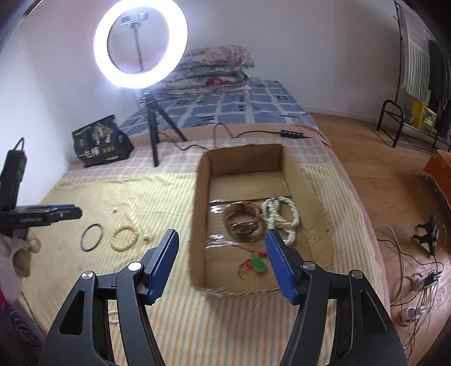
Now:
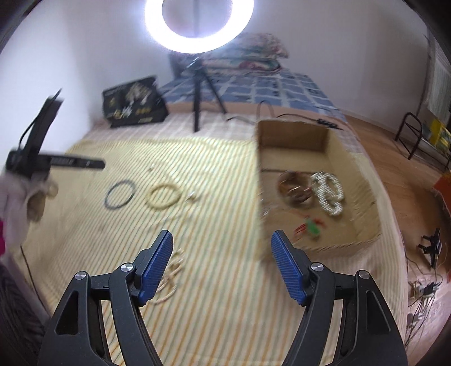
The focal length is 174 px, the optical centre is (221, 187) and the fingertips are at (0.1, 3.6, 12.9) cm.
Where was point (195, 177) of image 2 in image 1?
[150, 216]
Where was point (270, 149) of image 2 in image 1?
[221, 178]
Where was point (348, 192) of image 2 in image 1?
[304, 216]
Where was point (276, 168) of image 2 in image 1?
[225, 199]
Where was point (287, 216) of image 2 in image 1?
[231, 251]
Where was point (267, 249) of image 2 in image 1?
[210, 285]
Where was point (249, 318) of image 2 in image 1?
[197, 348]
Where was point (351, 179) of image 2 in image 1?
[306, 202]
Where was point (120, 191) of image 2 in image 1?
[91, 234]
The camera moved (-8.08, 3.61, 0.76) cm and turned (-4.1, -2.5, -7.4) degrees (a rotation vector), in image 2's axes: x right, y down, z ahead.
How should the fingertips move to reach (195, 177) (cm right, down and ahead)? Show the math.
In image 1: (150, 216)
Lens distortion: too large to triangulate
Depth by eye ≈ 31.4 cm
Right of the camera ≈ -4.9 cm
Down from the camera ≈ -1.8 cm
From the fingertips = (right, down, depth) - fingertips = (-4.9, -1.8, 31.4) - (0.1, 3.6, 12.9) = (-5.0, -5.4, 18.5) cm
Between the fingers? no
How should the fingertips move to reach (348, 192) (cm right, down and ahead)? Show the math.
In image 1: (304, 216)
Lens distortion: too large to triangulate
Depth by eye ≈ 24.0 cm
Right of the camera ≈ 21.7 cm
Down from the camera ≈ 0.9 cm
From the fingertips = (right, down, depth) - fingertips = (21.7, 0.9, 24.0) - (0.1, 3.6, 12.9) = (21.6, -2.7, 11.1) cm
Between the fingers? no
